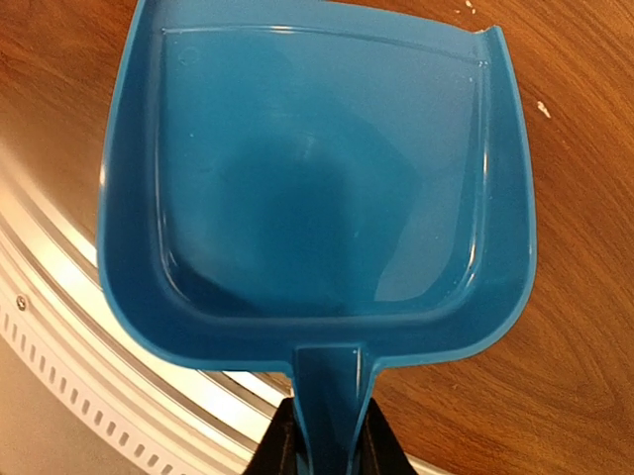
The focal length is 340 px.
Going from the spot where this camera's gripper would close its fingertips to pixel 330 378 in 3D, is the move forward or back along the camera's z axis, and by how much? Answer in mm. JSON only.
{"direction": "back", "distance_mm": 23}

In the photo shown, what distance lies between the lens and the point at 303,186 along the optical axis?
0.097 m

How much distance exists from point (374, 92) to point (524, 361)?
0.147 metres

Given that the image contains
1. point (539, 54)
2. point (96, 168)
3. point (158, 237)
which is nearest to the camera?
point (158, 237)

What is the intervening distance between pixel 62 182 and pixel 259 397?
15.9 centimetres

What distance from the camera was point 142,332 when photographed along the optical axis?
0.068 metres

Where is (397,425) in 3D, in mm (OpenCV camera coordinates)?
(39, 98, 152)

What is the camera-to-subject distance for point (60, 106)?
0.465 ft

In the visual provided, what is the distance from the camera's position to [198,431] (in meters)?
0.160

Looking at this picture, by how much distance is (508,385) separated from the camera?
0.145 metres

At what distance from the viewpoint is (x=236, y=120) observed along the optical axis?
9.6 centimetres

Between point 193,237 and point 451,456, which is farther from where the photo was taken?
point 451,456

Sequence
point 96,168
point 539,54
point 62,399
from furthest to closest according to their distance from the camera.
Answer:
point 62,399
point 96,168
point 539,54

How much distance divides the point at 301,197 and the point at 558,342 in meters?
0.153

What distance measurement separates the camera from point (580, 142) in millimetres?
127

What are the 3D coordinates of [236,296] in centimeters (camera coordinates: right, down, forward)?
(-2.4, 1.7, 9.1)

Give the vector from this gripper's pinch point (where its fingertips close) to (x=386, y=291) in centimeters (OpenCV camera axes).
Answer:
(1.8, -3.8, 0.6)

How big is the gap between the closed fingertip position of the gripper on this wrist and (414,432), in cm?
9.1

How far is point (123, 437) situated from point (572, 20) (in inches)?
14.34

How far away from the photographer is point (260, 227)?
94 mm

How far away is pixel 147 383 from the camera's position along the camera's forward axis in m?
0.158

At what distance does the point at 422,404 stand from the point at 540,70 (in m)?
0.175

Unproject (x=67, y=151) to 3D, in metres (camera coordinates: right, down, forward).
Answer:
(-0.140, -0.046, 0.145)

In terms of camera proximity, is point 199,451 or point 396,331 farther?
point 199,451

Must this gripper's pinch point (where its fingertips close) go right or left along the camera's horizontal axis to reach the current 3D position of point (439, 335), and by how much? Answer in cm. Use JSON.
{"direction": "right", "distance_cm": 3.0}

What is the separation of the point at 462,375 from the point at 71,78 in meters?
0.264
